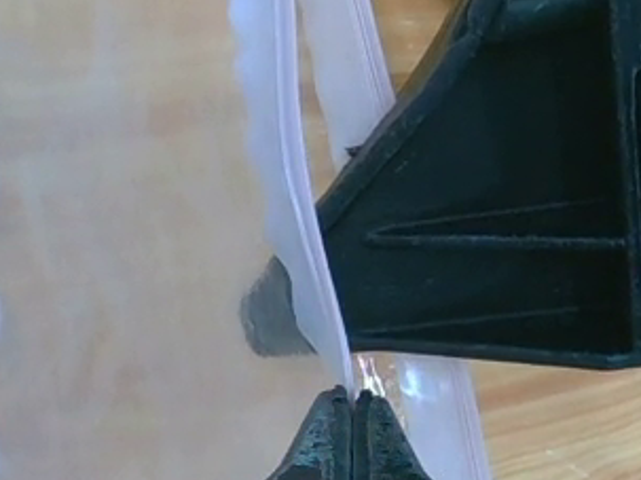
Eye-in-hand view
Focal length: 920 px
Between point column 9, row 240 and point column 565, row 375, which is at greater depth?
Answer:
point column 565, row 375
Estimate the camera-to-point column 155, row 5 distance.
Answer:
37.0 cm
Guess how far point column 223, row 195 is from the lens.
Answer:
35.0 cm
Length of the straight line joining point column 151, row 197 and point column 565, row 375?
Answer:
18.2 cm
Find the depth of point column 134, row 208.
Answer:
33.6 cm
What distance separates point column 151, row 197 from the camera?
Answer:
34.0 cm
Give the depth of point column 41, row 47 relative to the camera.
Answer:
34.7 cm
